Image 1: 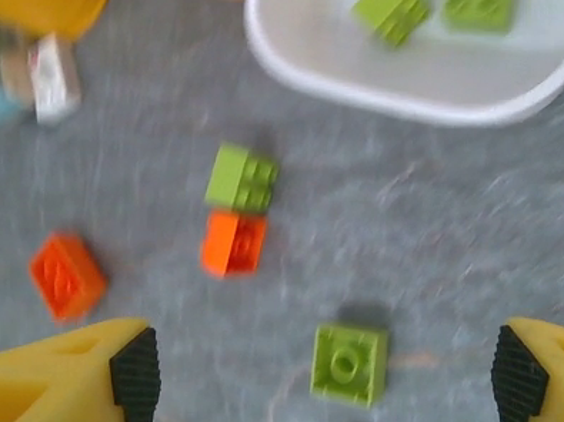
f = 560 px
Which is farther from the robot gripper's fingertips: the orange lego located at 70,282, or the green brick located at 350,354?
the orange lego
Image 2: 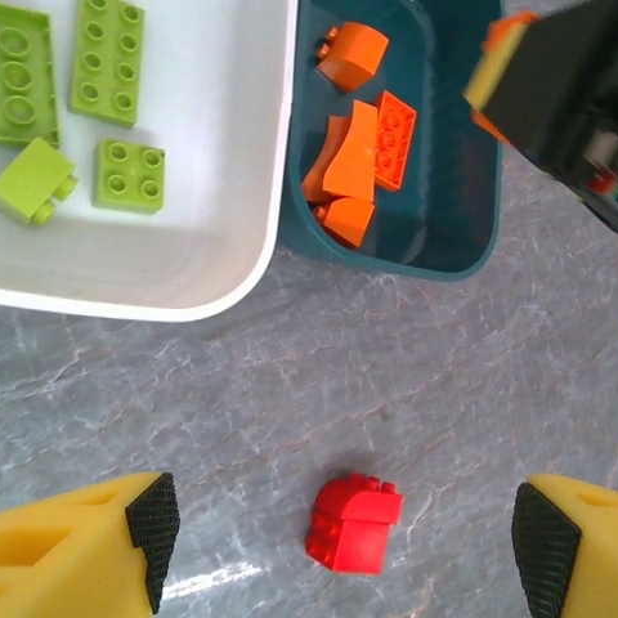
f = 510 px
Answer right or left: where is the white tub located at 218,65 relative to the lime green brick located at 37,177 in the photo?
right
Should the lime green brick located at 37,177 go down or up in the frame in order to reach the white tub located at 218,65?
up
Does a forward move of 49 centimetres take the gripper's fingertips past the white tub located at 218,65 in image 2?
yes
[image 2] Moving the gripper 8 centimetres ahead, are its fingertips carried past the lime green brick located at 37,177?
no
